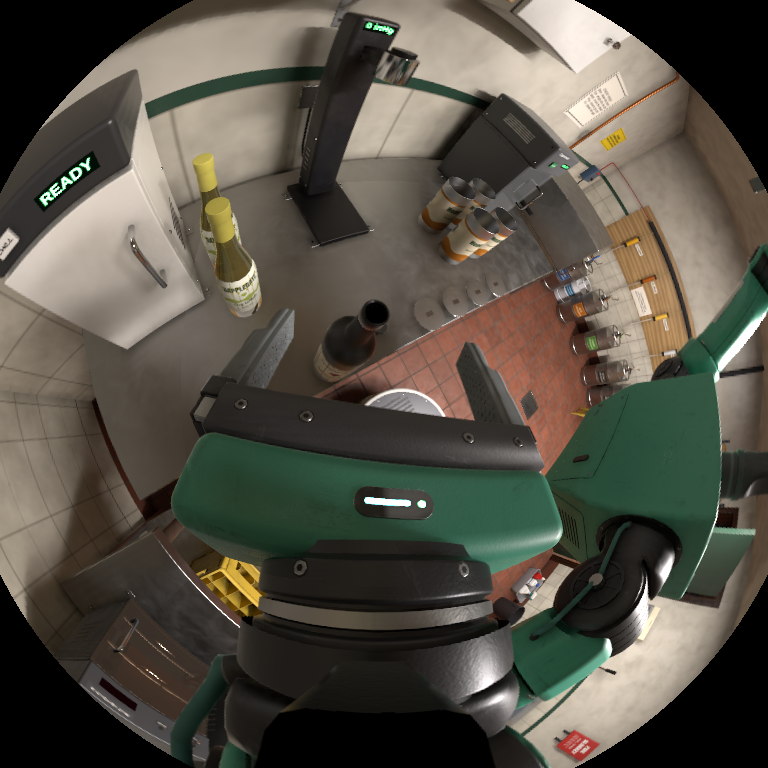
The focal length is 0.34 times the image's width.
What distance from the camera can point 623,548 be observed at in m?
0.146

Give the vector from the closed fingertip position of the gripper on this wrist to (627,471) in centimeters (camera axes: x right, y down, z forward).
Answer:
(31.8, 14.3, 5.2)

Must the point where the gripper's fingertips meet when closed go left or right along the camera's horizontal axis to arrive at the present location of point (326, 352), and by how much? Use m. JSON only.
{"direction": "left", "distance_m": 0.076}

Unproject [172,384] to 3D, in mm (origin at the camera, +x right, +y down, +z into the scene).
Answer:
(-430, 1, 402)

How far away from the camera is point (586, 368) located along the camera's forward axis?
2.336 meters

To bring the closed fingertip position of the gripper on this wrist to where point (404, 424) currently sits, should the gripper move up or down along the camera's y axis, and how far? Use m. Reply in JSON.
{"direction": "down", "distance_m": 0.042}

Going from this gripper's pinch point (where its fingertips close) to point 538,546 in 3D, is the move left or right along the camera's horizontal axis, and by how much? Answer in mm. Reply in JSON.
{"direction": "right", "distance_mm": 46}

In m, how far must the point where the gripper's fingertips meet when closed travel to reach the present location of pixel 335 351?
0.178

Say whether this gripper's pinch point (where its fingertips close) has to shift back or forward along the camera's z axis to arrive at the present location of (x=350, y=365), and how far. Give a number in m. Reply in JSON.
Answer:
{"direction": "forward", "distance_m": 0.183}

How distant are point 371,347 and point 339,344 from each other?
1.73 inches

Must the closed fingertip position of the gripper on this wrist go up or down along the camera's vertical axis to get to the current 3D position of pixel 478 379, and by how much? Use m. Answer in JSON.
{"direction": "down", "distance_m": 0.027}

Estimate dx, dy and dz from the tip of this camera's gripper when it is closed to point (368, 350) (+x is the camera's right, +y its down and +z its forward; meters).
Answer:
(-0.018, -0.014, 0.176)

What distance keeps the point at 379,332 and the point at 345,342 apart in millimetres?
230

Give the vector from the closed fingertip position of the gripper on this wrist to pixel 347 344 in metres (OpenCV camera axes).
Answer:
(-0.043, -0.020, 0.157)

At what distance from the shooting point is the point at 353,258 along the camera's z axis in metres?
0.571

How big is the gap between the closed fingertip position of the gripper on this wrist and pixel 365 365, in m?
0.393

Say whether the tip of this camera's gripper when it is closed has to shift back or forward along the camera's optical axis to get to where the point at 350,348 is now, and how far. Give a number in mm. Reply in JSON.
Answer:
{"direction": "forward", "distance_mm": 160}

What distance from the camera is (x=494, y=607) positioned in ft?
5.367

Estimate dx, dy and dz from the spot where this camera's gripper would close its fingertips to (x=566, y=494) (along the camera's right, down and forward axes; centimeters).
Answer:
(25.9, 18.5, 11.4)

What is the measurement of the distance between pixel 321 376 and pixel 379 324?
0.267 meters
